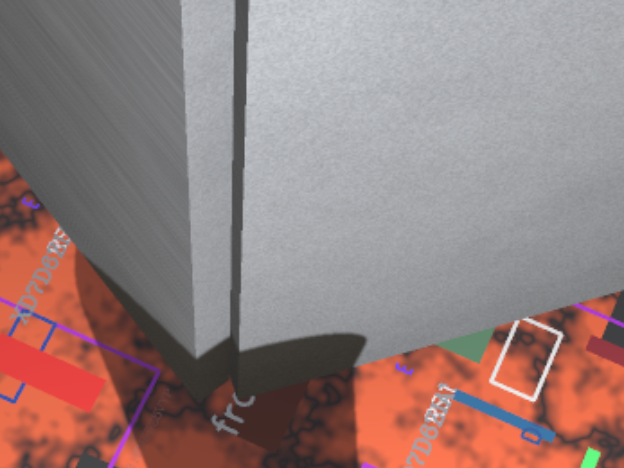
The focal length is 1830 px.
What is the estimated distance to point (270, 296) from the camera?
55.8cm

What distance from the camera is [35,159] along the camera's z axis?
630 mm

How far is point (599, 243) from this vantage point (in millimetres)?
612

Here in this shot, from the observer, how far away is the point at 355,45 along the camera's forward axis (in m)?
0.416

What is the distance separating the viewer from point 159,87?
1.418 ft

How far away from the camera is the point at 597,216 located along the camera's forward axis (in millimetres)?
585

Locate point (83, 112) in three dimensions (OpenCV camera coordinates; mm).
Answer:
(-65, -35, 519)

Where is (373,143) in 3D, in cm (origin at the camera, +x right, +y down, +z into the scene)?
(1.6, -2.3, 47.2)

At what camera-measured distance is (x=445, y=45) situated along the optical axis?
431 mm

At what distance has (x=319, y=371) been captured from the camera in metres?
0.649

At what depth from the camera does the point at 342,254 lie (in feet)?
1.782
